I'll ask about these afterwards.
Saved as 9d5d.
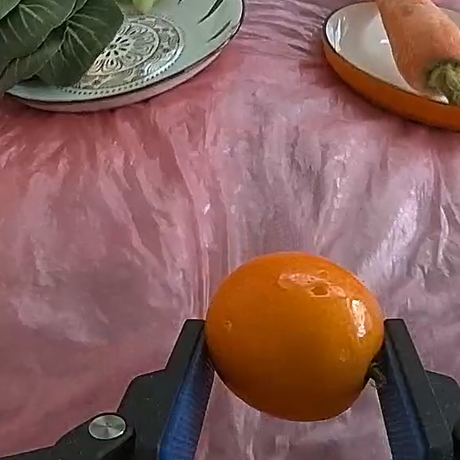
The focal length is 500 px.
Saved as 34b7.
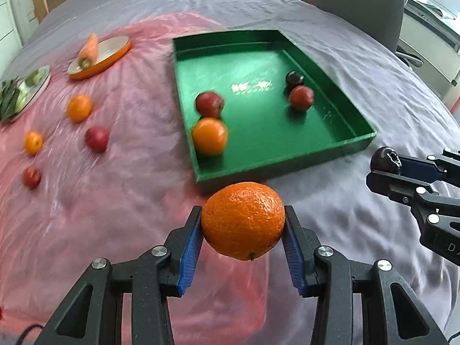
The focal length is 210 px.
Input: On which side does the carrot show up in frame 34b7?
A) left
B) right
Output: A) left
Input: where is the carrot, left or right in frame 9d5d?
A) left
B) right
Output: B) right
